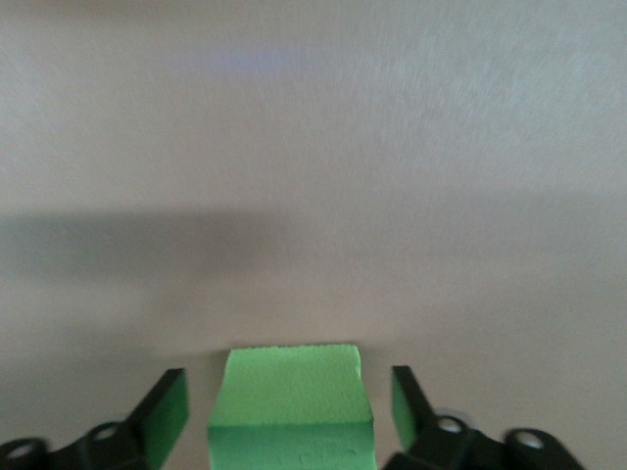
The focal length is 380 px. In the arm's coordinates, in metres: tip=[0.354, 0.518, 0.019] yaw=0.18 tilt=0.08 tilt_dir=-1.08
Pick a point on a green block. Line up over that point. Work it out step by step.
Green block: pixel (292, 408)
Spot straight below the gripper: (291, 374)
Error right in the picture ≈ 0.001 m
Error up in the picture ≈ 0.001 m
Picture right, in the arm's axes = (cos(yaw), sin(yaw)) = (cos(0.18), sin(0.18)) = (0.984, 0.179)
Picture up, in the arm's axes = (-sin(yaw), cos(yaw)) = (-0.179, 0.984)
Move = error right × picture right + error up × picture up = 0.001 × (0.984, 0.179) + 0.001 × (-0.179, 0.984) = (0.001, 0.001) m
New position = tip + move = (0.354, 0.518) + (0.001, 0.001) = (0.355, 0.519) m
Length of the move = √(0.001² + 0.001²) = 0.001 m
Lined up already (within 0.02 m)? 0.001 < 0.02, so yes
